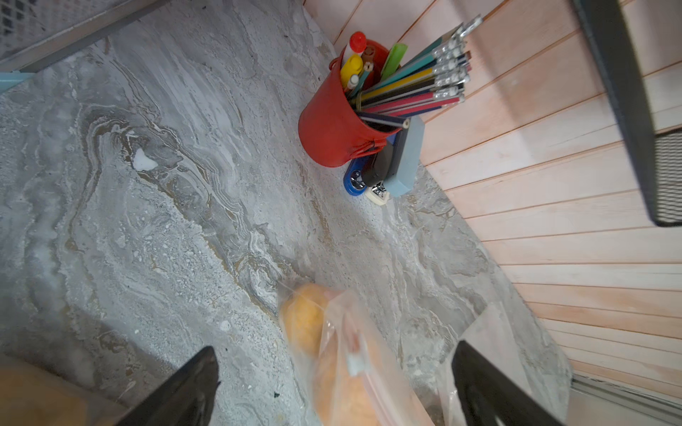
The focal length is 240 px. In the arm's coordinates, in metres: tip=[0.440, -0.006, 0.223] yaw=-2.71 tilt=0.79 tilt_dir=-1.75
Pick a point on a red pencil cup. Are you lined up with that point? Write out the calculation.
Red pencil cup: pixel (333, 126)
Spot straight below the gripper: (245, 292)
Error right in the image ≈ 0.068 m
Error up in the image ≈ 0.166 m
Image right, in the arm's axes = (cos(yaw), sin(yaw)) = (cos(-2.71), sin(-2.71)) = (-0.908, -0.418)
Image up, in the arm's axes = (-sin(yaw), cos(yaw)) = (0.418, -0.908)
Move = error right × image right + error up × image up = 0.068 × (-0.908, -0.418) + 0.166 × (0.418, -0.908) = (0.008, -0.179) m
Target = tip + move = (0.440, -0.006) + (0.008, -0.179) = (0.448, -0.185) m
Length of the move = √(0.008² + (-0.179)²) = 0.179 m
Lined up (within 0.02 m)? 0.179 ≥ 0.02, so no
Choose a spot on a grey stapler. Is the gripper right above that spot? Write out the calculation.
Grey stapler: pixel (403, 158)
Spot straight below the gripper: (245, 292)
Error right in the image ≈ 0.186 m
Error up in the image ≈ 0.160 m
Image right, in the arm's axes = (cos(yaw), sin(yaw)) = (cos(-2.71), sin(-2.71)) = (-0.908, -0.418)
Image up, in the arm's axes = (-sin(yaw), cos(yaw)) = (0.418, -0.908)
Move = error right × image right + error up × image up = 0.186 × (-0.908, -0.418) + 0.160 × (0.418, -0.908) = (-0.102, -0.223) m
Target = tip + move = (0.440, -0.006) + (-0.102, -0.223) = (0.338, -0.229) m
Length of the move = √((-0.102)² + (-0.223)²) = 0.245 m
Lined up (within 0.02 m)? 0.245 ≥ 0.02, so no
